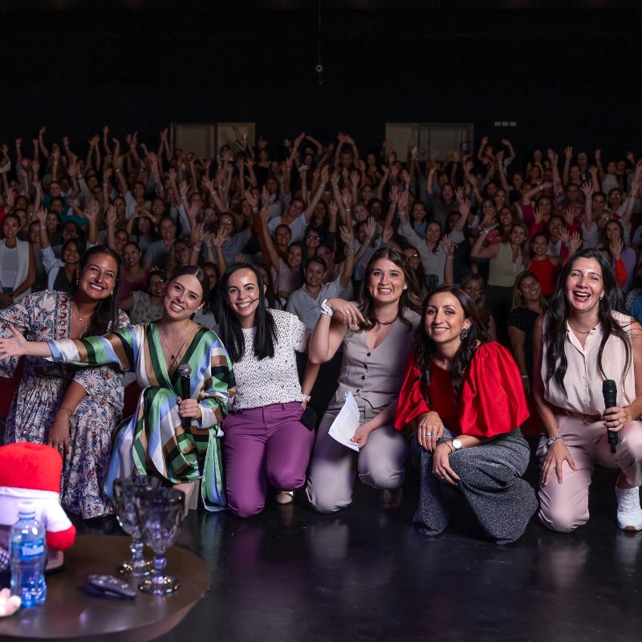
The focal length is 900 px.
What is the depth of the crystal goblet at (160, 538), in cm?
218.0
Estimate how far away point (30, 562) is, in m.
2.020
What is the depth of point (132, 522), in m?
2.228
